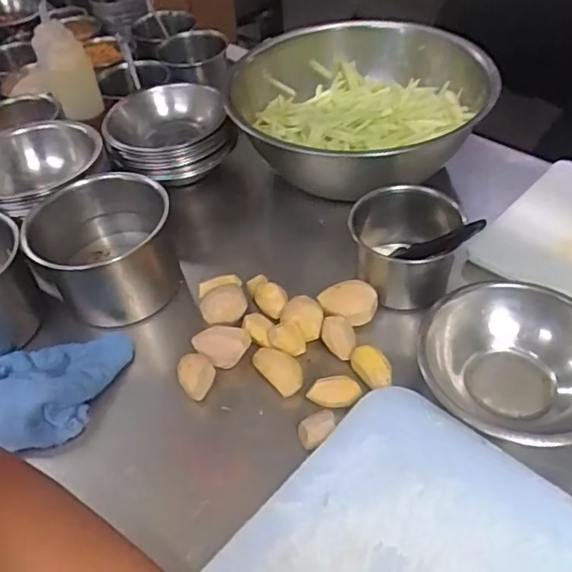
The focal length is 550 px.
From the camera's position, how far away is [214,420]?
54.6 cm

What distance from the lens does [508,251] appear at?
0.649m

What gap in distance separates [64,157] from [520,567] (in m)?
0.683

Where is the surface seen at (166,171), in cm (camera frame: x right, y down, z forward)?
(-15.8, -15.1, 73.1)

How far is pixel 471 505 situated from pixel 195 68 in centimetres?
75.8

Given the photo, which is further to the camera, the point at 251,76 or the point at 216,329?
the point at 251,76

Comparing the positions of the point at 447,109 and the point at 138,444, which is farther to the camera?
the point at 447,109

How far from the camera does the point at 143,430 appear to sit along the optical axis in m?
0.544

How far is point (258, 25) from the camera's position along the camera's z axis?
7.539 feet

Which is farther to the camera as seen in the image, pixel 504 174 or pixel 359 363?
pixel 504 174

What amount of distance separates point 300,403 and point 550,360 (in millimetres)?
236

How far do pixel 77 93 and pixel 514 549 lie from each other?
2.621ft

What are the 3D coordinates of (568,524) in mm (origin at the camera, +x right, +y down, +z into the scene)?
(212, 179, 416)

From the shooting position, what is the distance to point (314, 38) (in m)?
0.806

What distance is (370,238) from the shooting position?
67.1 centimetres

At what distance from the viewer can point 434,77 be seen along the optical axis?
0.770 m

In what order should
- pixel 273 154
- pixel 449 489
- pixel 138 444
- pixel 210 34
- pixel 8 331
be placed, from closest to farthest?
pixel 449 489, pixel 138 444, pixel 8 331, pixel 273 154, pixel 210 34

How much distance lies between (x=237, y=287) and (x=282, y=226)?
0.625 feet

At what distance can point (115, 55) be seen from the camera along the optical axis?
91.9 cm

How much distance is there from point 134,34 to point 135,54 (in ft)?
0.178

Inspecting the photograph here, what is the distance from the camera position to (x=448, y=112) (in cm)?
72.3

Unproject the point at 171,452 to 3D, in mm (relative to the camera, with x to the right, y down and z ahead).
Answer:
(-109, 158, 527)

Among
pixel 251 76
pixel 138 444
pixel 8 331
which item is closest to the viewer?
pixel 138 444
